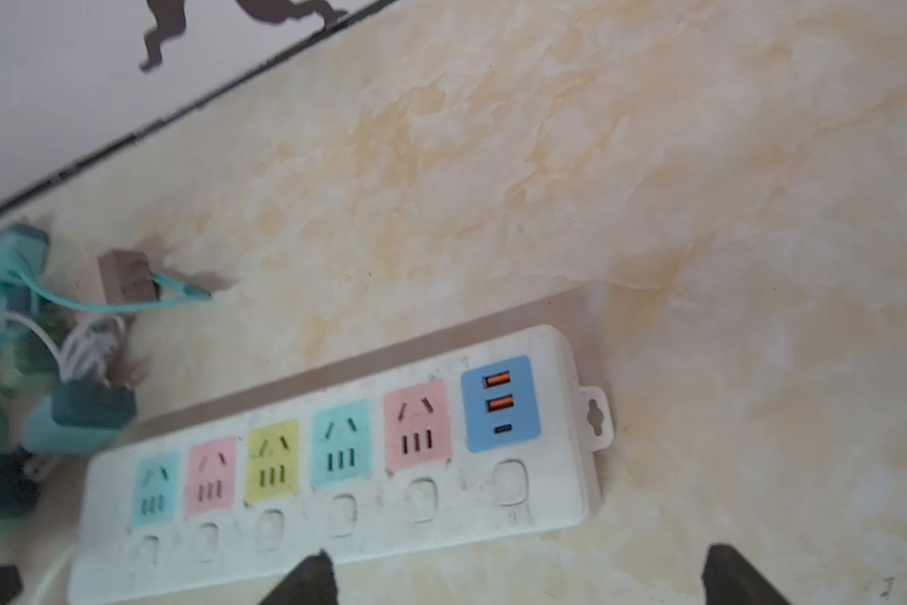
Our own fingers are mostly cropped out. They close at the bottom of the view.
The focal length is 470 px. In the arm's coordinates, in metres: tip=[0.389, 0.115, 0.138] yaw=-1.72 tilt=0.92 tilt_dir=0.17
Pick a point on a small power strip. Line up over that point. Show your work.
Small power strip: pixel (440, 453)
Spot straight below the gripper: (620, 540)
Gap right in the picture ≈ -0.071 m
Gap up in the picture ≈ 0.034 m
Picture right, in the arm's axes = (cos(yaw), sin(yaw)) = (cos(-1.72), sin(-1.72)) = (-0.149, -0.989)
Picture up, in the arm's axes = (-sin(yaw), cos(yaw)) = (0.989, -0.149)
Move = gap right * picture right + gap up * picture up = -0.071 * (-0.149, -0.989) + 0.034 * (0.989, -0.149) = (0.044, 0.065) m
Target = tip + move = (0.389, 0.115) + (0.044, 0.065) = (0.433, 0.180) m
Length of the move = sqrt(0.044^2 + 0.065^2) = 0.078 m
Lined up to begin with (within 0.02 m)? 0.078 >= 0.02, so no
